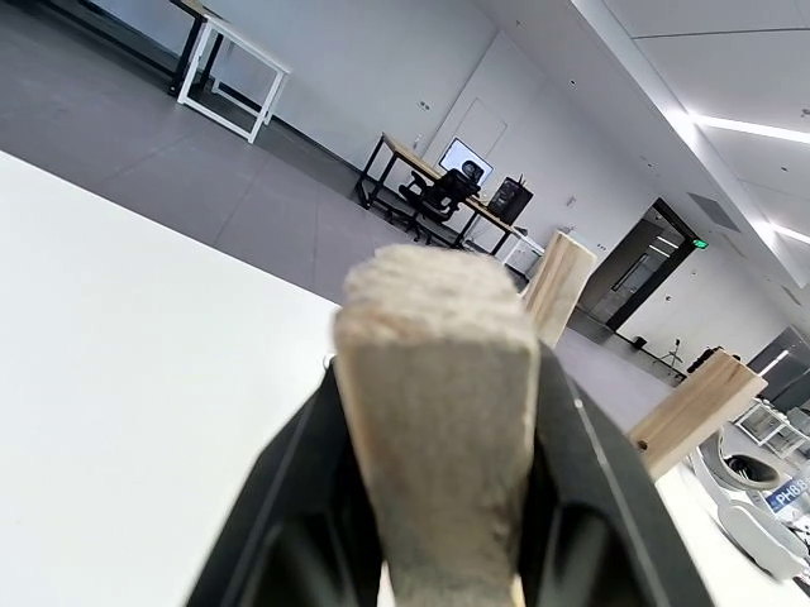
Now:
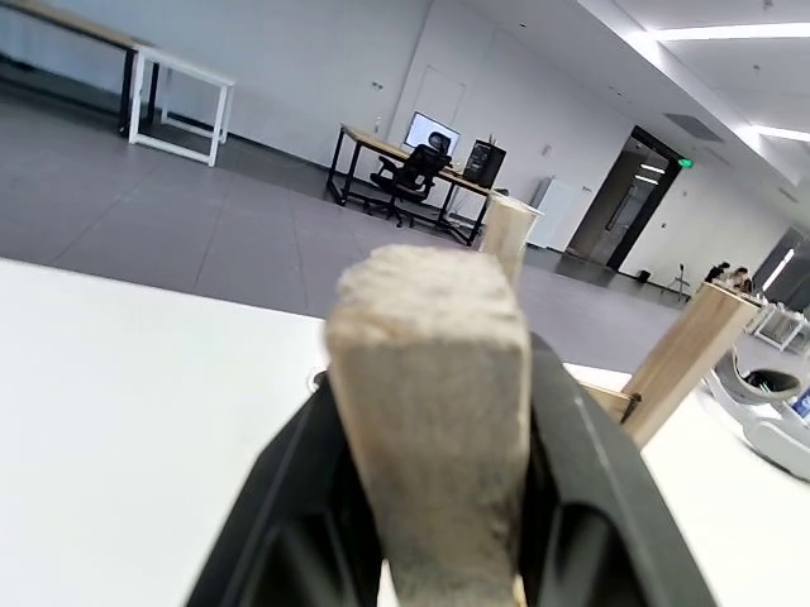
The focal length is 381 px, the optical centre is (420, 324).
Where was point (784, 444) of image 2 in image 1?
[753, 530]
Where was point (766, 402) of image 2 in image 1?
[742, 490]
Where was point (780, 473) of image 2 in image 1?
[746, 561]
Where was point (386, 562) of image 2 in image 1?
on the gripper
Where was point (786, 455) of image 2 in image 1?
[754, 542]
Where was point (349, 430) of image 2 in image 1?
on the gripper
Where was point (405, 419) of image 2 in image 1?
moved
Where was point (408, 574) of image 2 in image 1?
on the gripper
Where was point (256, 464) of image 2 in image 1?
on the gripper
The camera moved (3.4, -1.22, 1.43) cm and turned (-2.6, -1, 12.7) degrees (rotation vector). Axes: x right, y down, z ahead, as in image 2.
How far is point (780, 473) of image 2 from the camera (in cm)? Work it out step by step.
Match in image 1: (746, 561)
Lens distortion: small
Corrected for the turn = (746, 561) rotated by (2.6, 1, -12.7) degrees = (792, 465)
Shift in x = 792 - 780 = 12 px
Pixels from centre = 792 - 420 = 372 px
Depth = (focal length * move right - pixels from centre * move ahead) / shift = (381 * 3.4 - 372 * 1.43) / 12 = (1295.4 - 531.96) / 12 = 763.44 / 12 = 63.6 cm
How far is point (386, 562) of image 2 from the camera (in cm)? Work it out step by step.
Match in image 1: it moves with the camera, so can't triangulate
Depth by eye ~ 6.7 cm
